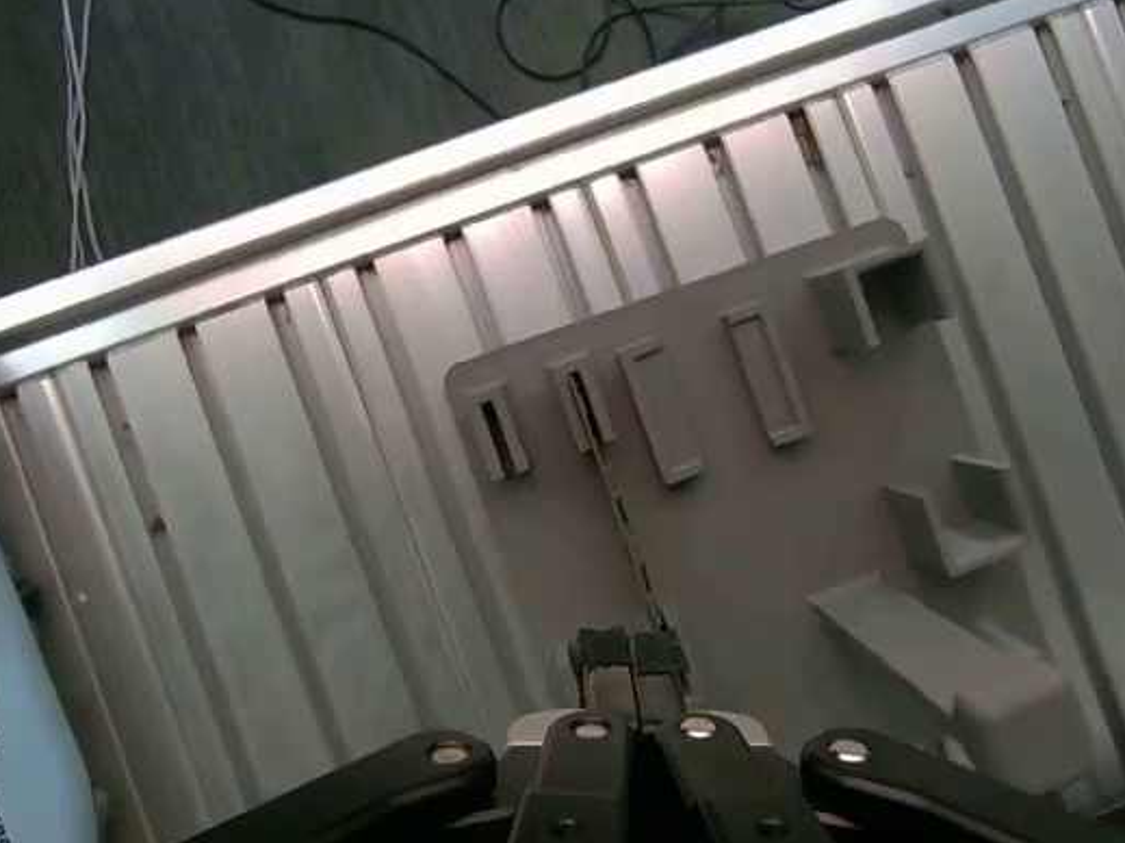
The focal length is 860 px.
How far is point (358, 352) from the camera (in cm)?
36.7
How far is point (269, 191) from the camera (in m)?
1.197
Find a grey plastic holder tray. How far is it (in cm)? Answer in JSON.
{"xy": [824, 527], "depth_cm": 36.2}
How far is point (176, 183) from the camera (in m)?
1.194
